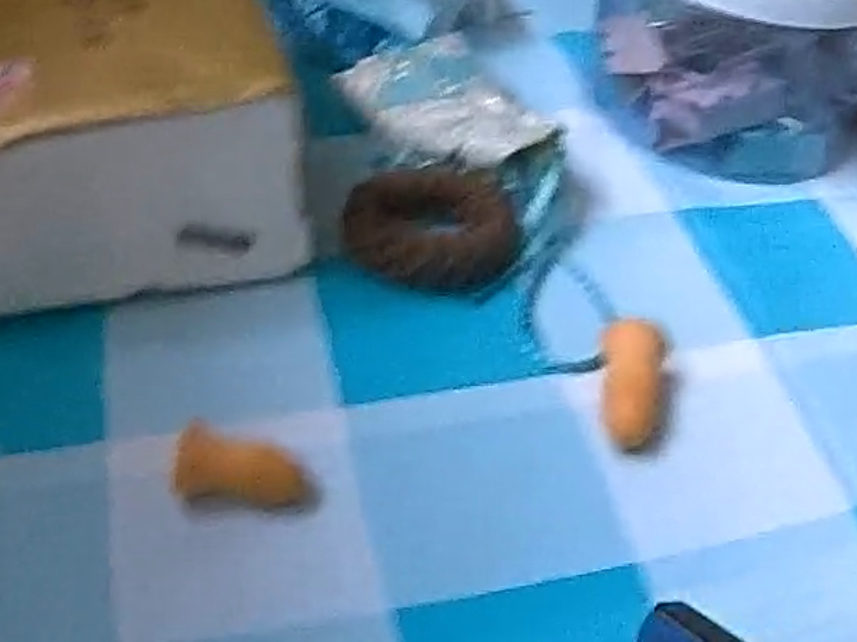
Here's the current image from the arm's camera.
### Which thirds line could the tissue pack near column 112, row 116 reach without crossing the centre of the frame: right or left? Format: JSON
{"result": "left"}

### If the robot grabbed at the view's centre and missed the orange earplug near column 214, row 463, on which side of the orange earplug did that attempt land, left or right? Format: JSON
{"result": "right"}

